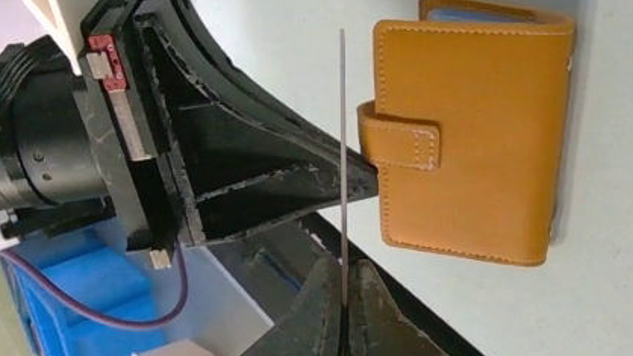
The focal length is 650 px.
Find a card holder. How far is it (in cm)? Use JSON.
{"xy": [480, 132], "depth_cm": 26.6}
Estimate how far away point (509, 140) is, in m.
0.26
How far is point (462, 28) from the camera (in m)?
0.25
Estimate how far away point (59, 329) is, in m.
0.71
